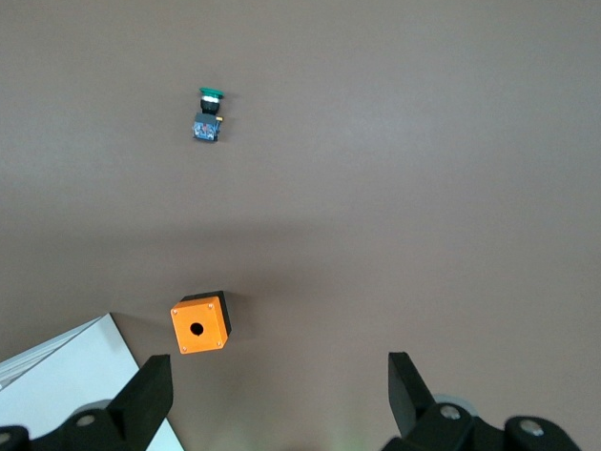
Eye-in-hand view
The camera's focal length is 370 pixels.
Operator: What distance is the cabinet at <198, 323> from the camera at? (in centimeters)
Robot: 59.3 centimeters
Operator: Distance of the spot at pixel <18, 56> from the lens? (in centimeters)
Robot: 60.1 centimeters
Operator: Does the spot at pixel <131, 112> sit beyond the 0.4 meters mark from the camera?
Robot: Yes
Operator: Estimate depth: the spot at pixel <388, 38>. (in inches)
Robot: 22.3 inches
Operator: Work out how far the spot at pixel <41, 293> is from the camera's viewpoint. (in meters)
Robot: 0.664 meters
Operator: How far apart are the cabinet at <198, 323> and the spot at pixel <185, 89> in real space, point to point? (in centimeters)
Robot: 37.9 centimeters
